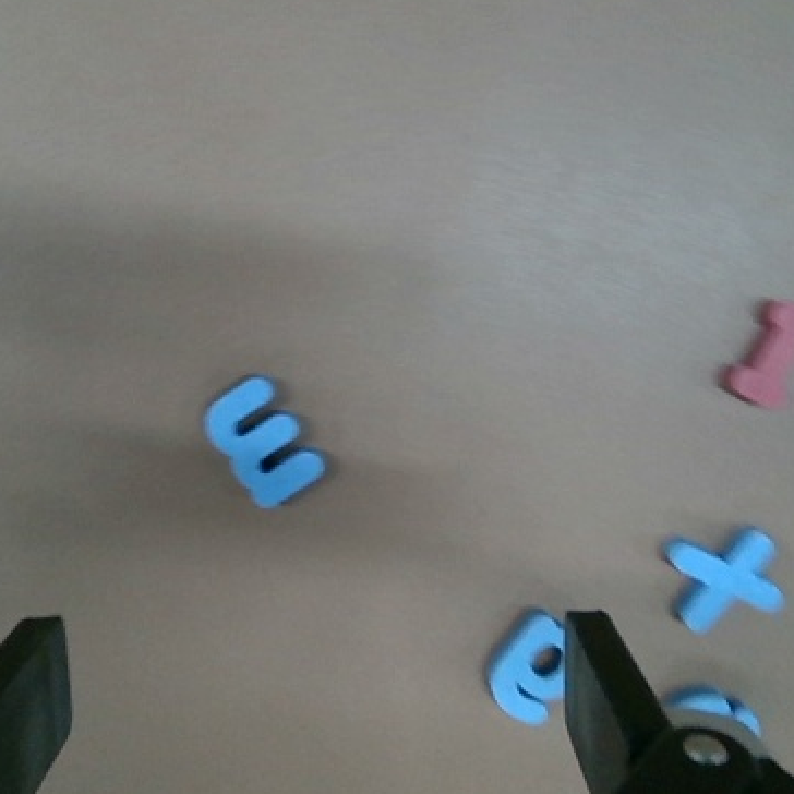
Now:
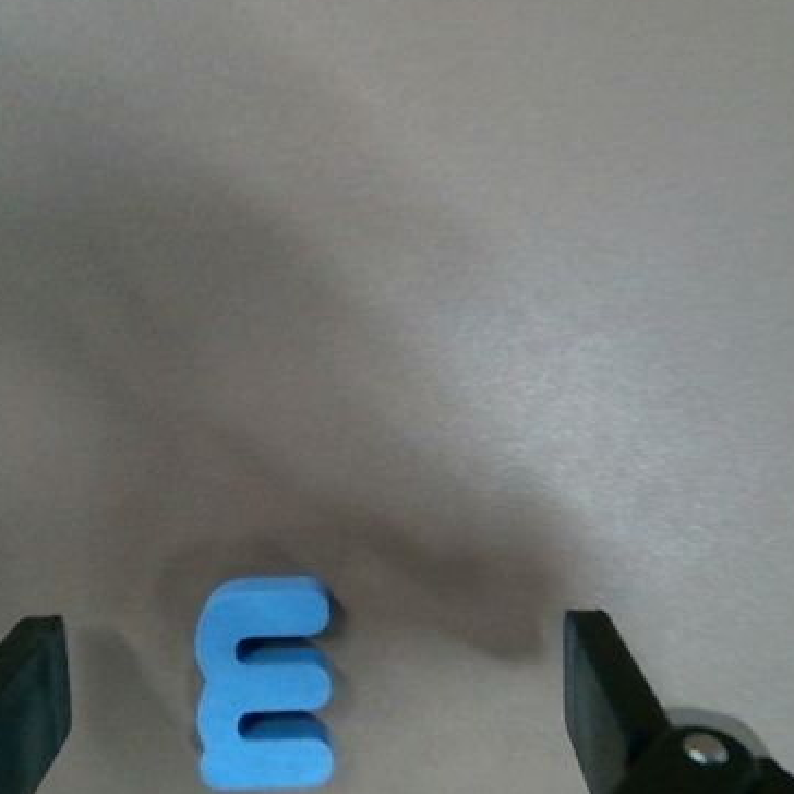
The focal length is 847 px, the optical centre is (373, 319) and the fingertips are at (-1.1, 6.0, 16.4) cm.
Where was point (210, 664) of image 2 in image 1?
[228, 444]
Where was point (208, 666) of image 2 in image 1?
[227, 446]
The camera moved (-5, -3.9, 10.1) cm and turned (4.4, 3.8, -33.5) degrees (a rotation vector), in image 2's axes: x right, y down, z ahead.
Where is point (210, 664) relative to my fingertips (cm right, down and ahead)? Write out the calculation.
In image 1: (228, 444)
Lens distortion: small
Without the rotation = (228, 444) rotated by (-4.4, -3.8, 33.5) degrees = (106, 390)
Shift in y = 390 - 664 = -274 px
Pixels from centre = 390 - 319 = 71 px
Depth = (focal length * move down - pixels from centre * move ahead) / shift = (847 * (-3.9) - 71 * 10.1) / (-274) = (-3303.3 - 717.1) / (-274) = -4020.4 / (-274) = 14.7 cm
Right of the camera = (x - centre x) * depth / focal length = (210 - 373) * 14.7 / 847 = -2.8 cm
Down from the camera = (y - centre y) * depth / focal length = (664 - 319) * 14.7 / 847 = 6.0 cm
Offset = (right, down, depth) - fingertips = (-2.8, 6.0, 14.7) - (-1.1, 6.0, 16.4) = (-1.7, 0.0, -1.7) cm
Would the fingertips close on that exact spot? yes
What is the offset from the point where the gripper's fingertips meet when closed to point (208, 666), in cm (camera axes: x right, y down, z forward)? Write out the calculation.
In image 1: (227, 446)
Lens distortion: small
Without the rotation = (227, 446) rotated by (-4.4, -3.8, 33.5) degrees = (104, 391)
Shift in y = 391 - 666 = -275 px
Pixels from centre = 391 - 319 = 72 px
Depth = (focal length * move down - pixels from centre * move ahead) / shift = (847 * (-3.9) - 72 * 10.1) / (-275) = (-3303.3 - 727.2) / (-275) = -4030.5 / (-275) = 14.7 cm
Right of the camera = (x - centre x) * depth / focal length = (208 - 373) * 14.7 / 847 = -2.9 cm
Down from the camera = (y - centre y) * depth / focal length = (666 - 319) * 14.7 / 847 = 6.0 cm
Offset = (right, down, depth) - fingertips = (-2.9, 6.0, 14.7) - (-1.1, 6.0, 16.4) = (-1.8, 0.0, -1.7) cm
Would the fingertips close on that exact spot? yes
